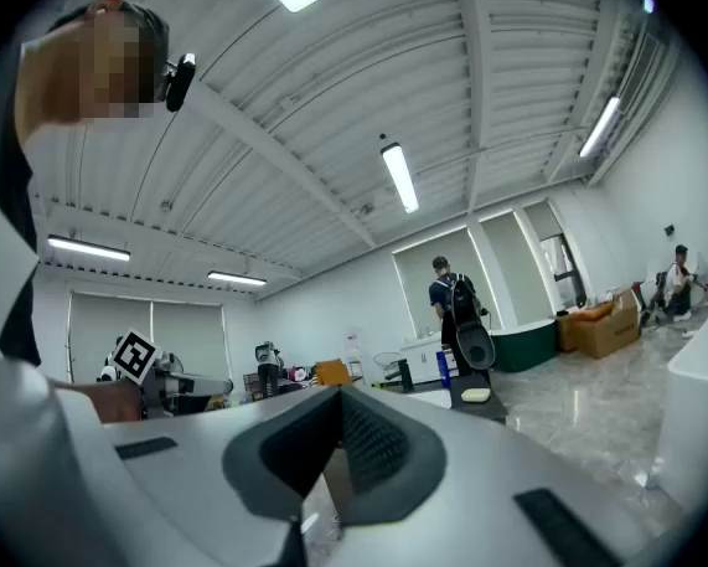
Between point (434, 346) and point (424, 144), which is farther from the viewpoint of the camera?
point (434, 346)

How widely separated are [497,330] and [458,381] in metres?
2.671

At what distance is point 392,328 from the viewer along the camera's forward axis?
3553 mm

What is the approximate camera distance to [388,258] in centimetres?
386.5

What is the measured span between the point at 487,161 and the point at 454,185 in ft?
2.091

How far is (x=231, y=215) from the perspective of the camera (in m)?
2.117

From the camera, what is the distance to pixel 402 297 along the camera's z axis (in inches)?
142.05

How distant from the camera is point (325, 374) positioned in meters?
2.330

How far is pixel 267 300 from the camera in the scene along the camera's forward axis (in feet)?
16.353

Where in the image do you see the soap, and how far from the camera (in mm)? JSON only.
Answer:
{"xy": [475, 396], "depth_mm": 594}

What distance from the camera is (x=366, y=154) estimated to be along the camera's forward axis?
187.1 cm

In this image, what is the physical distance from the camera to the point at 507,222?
3027mm

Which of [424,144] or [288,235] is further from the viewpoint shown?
[288,235]

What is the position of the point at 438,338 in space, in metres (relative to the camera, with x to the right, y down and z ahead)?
(1.320, 0.839, 2.718)

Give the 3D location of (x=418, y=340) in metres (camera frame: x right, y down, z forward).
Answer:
(1.092, 0.953, 2.988)

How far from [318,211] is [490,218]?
326.8cm

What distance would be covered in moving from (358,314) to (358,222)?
6.070 feet

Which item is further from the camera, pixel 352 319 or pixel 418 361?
pixel 352 319
